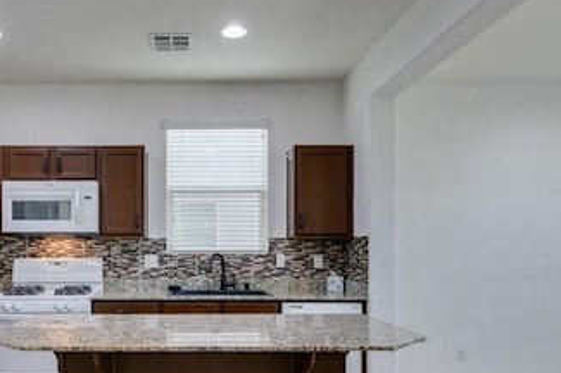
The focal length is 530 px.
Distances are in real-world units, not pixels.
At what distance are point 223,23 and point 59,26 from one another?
108 cm

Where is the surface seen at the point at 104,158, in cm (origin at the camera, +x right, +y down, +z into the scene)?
(-148, -24, 434)

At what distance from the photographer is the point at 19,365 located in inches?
146

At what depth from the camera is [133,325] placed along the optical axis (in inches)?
91.4

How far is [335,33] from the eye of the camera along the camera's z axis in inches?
155

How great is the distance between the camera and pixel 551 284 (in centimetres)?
520

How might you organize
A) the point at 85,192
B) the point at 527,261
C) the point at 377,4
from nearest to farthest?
the point at 377,4 → the point at 85,192 → the point at 527,261

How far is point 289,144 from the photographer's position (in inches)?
195

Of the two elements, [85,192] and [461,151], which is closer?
[85,192]

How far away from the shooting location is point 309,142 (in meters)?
4.97

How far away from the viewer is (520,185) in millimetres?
5245

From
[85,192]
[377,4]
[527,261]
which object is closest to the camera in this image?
[377,4]

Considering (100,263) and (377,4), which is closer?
(377,4)

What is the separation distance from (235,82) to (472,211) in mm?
2387

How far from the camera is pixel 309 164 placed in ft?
15.1

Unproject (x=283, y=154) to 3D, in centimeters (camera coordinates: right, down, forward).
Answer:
(0, -27, 493)

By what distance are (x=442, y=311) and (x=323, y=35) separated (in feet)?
8.68

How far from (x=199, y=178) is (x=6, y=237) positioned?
1813 mm

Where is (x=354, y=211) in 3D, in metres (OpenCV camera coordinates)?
(0.58, 0.22, 4.62)

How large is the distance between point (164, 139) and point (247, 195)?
907 millimetres

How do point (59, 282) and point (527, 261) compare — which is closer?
point (59, 282)

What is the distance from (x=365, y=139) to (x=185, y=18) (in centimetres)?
171

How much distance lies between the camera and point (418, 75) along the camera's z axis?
3.86m
